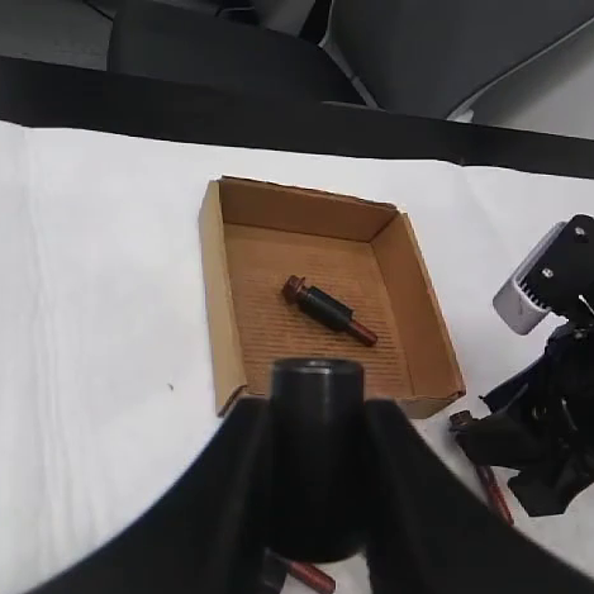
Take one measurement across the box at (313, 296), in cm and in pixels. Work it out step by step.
Physical size ≈ 16.1 cm
Edges: (205, 293), (438, 301)
Size in pixels = √((438 − 205)² + (301 − 293)²) = 233 px
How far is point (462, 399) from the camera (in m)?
0.45
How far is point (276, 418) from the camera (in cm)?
11.1
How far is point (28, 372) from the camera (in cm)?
33.5
